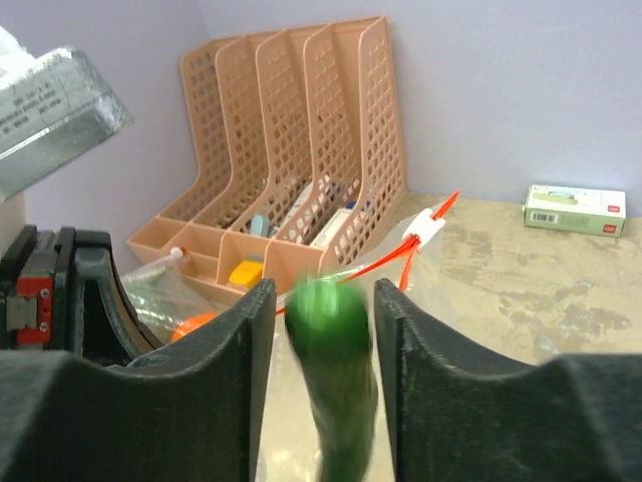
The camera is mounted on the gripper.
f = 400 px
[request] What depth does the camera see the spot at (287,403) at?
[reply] It's 43cm away.
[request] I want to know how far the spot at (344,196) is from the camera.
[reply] 66cm from the camera.
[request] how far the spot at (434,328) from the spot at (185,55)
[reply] Roughly 67cm in a straight line.
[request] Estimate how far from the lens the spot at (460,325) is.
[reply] Roughly 45cm.
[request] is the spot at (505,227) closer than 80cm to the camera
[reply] yes
